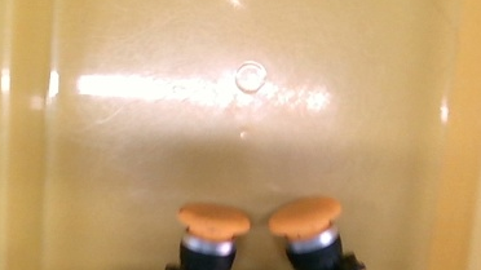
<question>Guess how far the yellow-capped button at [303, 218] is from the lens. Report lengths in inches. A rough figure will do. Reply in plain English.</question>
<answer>About 10 inches.</answer>
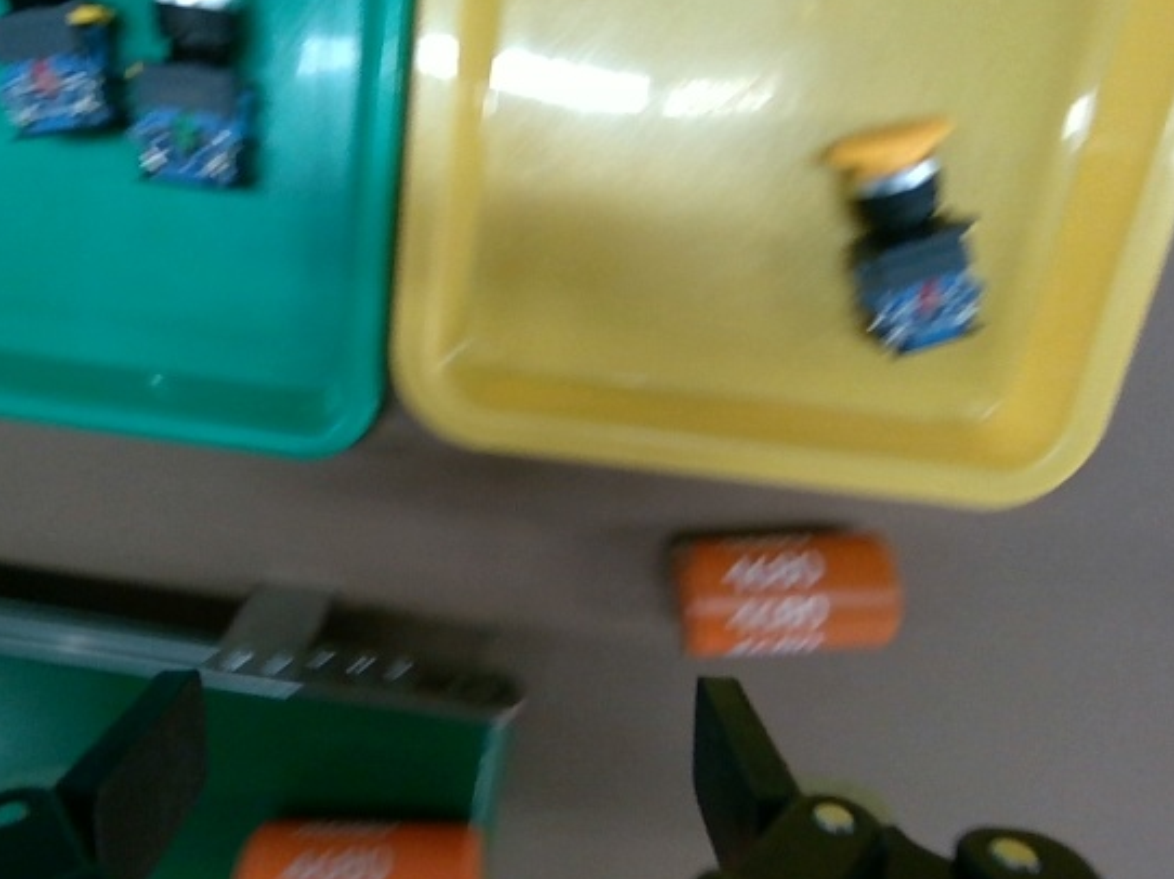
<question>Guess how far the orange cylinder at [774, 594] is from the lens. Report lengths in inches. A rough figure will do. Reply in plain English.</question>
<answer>About 13 inches.</answer>
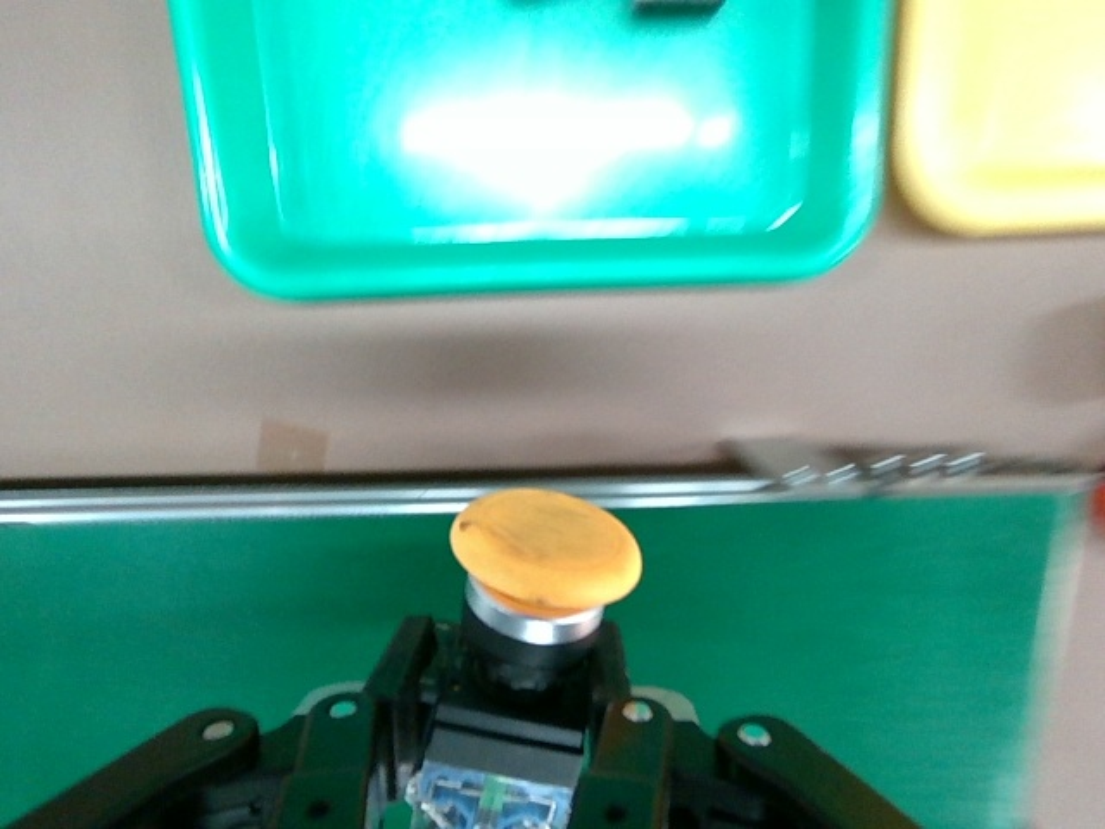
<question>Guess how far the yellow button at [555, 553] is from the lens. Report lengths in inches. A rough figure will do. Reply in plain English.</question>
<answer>About 5 inches.</answer>
